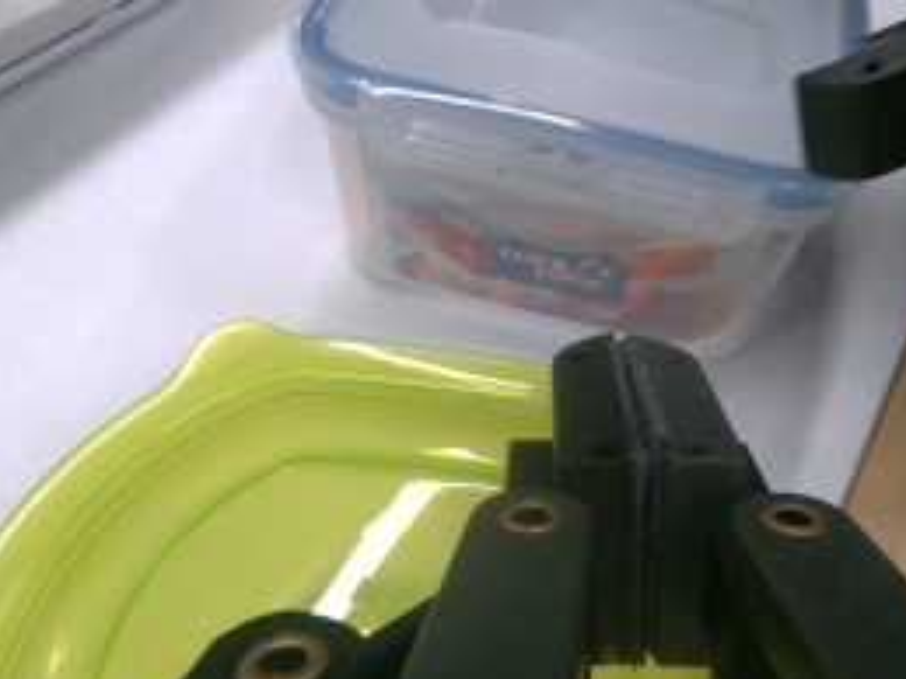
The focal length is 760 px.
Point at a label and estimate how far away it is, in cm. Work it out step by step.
Position in the image: (585, 274)
Opposite edges: (488, 257), (626, 282)
Apparent size = √((626 − 488)² + (282 − 257)²) = 140 px
Real size ≈ 3.4 cm
Distance = focal length × real size / apparent size = 760 × 3.4 / 140 = 18.5 cm
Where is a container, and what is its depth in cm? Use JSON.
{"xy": [578, 187], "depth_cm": 15.6}
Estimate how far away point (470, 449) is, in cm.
18.2
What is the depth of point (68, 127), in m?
0.23
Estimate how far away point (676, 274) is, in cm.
17.7
